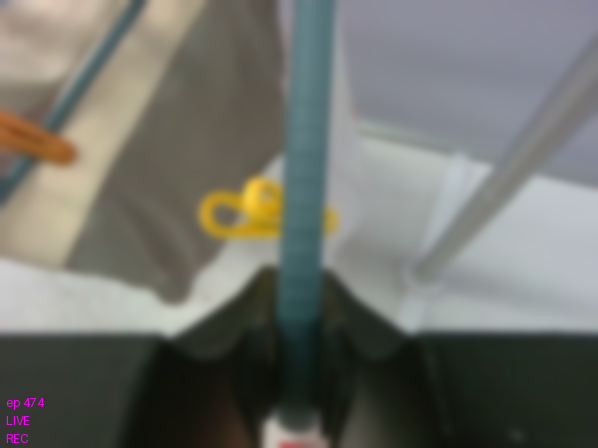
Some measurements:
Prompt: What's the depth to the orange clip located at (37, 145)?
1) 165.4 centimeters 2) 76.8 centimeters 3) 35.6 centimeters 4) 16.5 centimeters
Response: 4)

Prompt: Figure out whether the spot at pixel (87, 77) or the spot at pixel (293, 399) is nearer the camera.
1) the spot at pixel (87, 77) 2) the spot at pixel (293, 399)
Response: 2)

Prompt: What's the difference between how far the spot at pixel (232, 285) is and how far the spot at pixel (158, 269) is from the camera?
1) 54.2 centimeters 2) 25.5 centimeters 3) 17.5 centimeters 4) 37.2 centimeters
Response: 2)

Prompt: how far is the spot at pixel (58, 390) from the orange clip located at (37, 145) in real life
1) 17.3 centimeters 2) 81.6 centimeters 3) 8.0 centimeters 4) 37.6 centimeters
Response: 1)

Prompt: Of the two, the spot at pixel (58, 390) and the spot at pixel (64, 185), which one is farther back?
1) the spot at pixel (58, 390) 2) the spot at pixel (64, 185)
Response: 2)

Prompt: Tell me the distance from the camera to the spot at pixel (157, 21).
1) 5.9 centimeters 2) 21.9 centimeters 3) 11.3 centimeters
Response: 2)

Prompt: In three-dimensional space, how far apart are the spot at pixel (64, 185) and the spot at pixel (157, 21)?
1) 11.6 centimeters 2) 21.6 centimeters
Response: 1)

